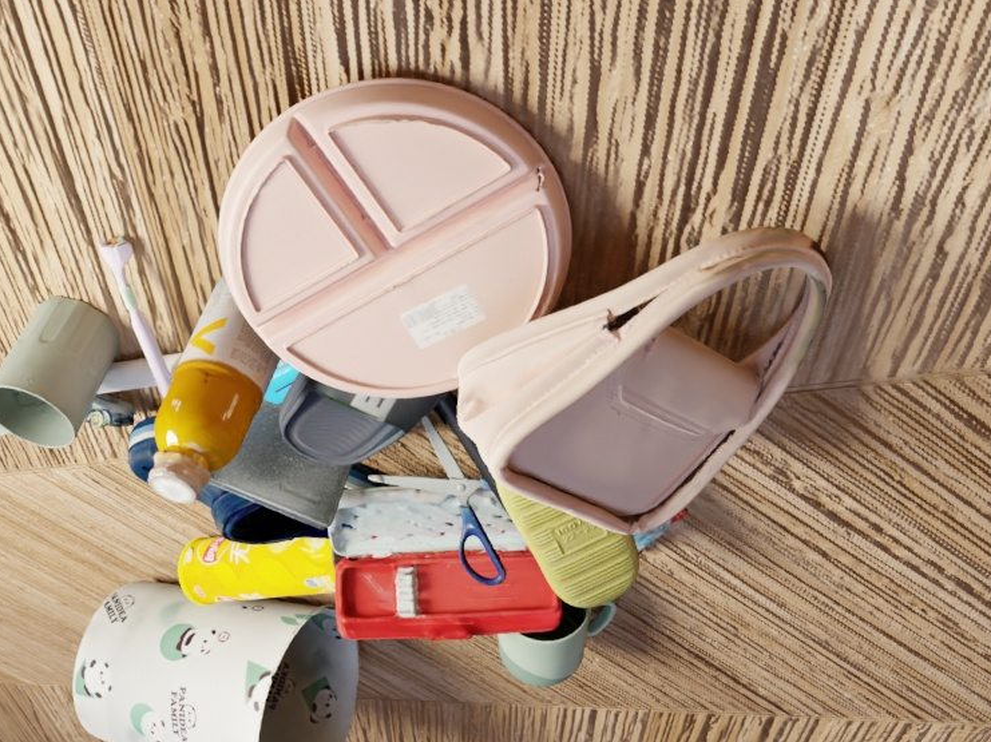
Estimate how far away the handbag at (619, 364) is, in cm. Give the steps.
Opposite edges: (468, 437), (831, 275)
Physical size across the line of sight ≈ 25.4 cm
Apparent size = √((831 - 468)² + (437 - 275)²) = 398 px
Focal length ≈ 1230 px
Depth = focal length · physical size / apparent size = 1230 · 25.4 / 398 = 78.5 cm
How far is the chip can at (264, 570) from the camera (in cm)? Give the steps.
Opposite edges: (177, 573), (333, 561)
Physical size across the line of sight ≈ 15.7 cm
Apparent size = √((333 - 177)² + (573 - 561)²) = 156 px
Depth = focal length · physical size / apparent size = 1230 · 15.7 / 156 = 123.8 cm
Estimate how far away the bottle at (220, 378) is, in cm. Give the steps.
Opposite edges: (246, 320), (161, 496)
Physical size across the line of sight ≈ 14.3 cm
Apparent size = √((246 - 161)² + (496 - 320)²) = 195 px
Depth = focal length · physical size / apparent size = 1230 · 14.3 / 195 = 90.2 cm
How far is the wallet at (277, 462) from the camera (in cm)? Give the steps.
Opposite edges: (212, 475), (329, 524)
Physical size across the line of sight ≈ 10.8 cm
Apparent size = √((329 - 212)² + (524 - 475)²) = 127 px
Depth = focal length · physical size / apparent size = 1230 · 10.8 / 127 = 104.6 cm
